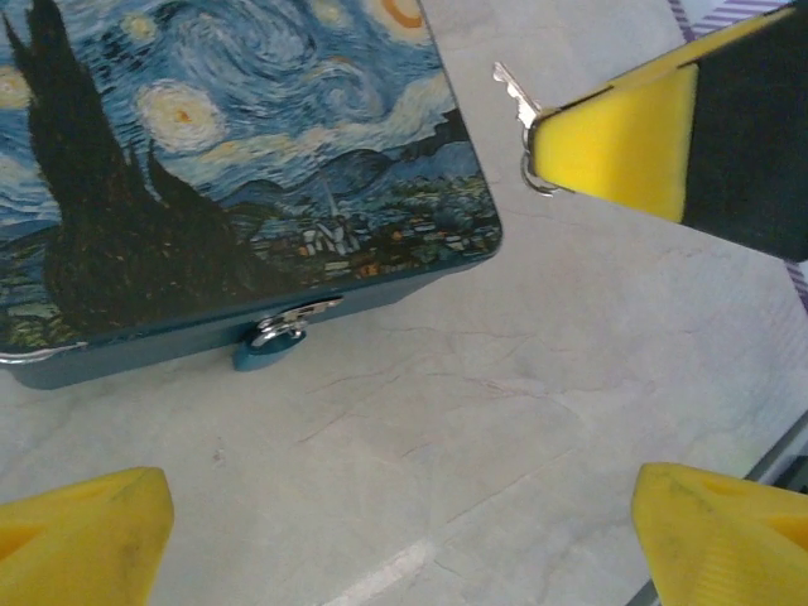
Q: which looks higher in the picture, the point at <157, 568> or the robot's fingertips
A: The robot's fingertips
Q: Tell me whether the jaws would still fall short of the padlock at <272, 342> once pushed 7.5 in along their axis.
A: Nope
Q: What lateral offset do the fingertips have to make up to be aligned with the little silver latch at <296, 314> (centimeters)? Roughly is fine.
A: Left: 3 cm
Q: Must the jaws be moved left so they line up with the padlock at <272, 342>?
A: Yep
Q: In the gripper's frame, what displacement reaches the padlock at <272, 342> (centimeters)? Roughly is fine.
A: Left: 5 cm, down: 2 cm, forward: 9 cm
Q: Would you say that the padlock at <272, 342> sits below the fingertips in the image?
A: Nope
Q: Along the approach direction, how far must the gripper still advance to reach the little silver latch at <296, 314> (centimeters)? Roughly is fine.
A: Approximately 8 cm
